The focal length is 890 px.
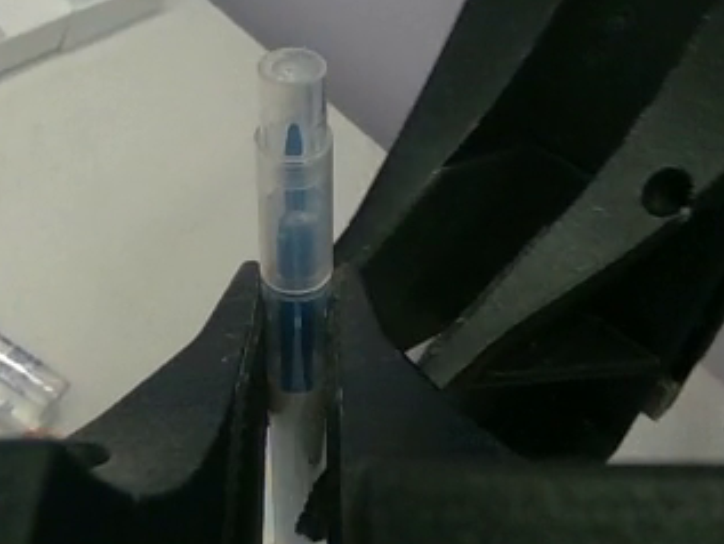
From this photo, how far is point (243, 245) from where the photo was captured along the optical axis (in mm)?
638

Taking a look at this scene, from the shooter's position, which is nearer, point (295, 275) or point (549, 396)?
point (295, 275)

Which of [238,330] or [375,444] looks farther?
[238,330]

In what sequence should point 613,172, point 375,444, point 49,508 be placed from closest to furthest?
point 49,508 → point 375,444 → point 613,172

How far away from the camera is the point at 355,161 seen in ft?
2.496

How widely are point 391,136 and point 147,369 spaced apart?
376 mm

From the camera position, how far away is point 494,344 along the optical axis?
150 millimetres

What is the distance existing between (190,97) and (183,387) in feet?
2.095

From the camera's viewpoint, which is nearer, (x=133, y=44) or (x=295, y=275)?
(x=295, y=275)

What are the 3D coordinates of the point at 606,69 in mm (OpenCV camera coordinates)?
(49, -41, 177)

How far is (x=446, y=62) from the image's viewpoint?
0.173 metres

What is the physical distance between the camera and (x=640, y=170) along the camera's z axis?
0.154m

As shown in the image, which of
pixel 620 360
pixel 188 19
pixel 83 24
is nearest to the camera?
pixel 620 360

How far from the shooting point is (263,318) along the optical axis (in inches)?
4.63

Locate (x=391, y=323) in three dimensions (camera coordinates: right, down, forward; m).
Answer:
(0.006, 0.010, 0.180)

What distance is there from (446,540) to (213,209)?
626mm

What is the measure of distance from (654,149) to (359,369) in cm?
8.4

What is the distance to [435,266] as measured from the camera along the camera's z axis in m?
0.182

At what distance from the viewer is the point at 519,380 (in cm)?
16.2

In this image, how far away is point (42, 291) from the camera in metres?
0.536

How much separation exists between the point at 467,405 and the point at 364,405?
7.9 cm

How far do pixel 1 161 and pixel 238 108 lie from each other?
21.0 cm

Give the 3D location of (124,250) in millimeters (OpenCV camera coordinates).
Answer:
(-156, -15, 584)
